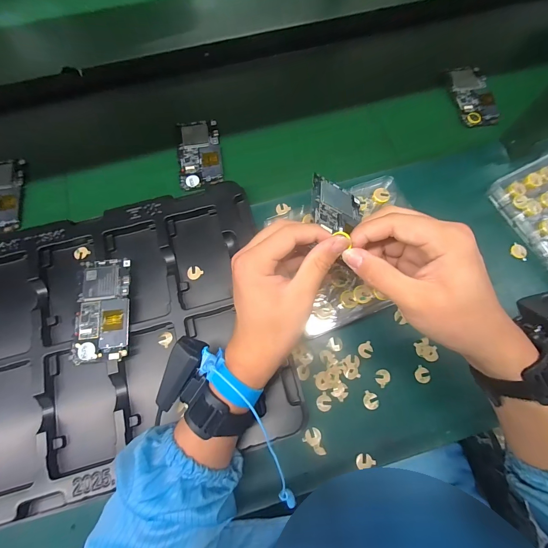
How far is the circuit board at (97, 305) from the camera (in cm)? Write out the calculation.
Endpoints: (102, 261), (99, 361)
True size ≈ 12.3 cm
Size in pixels = √((102 − 99)² + (361 − 261)²) = 100 px
Focal length ≈ 300 px
Depth = focal length × true size ÷ size in pixels = 300 × 12.3 ÷ 100 = 36.9 cm
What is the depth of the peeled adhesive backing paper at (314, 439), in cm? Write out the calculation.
Endpoints: (312, 427), (320, 456)
True size ≈ 3.4 cm
Size in pixels = √((320 − 312)² + (456 − 427)²) = 30 px
Depth = focal length × true size ÷ size in pixels = 300 × 3.4 ÷ 30 = 34.0 cm
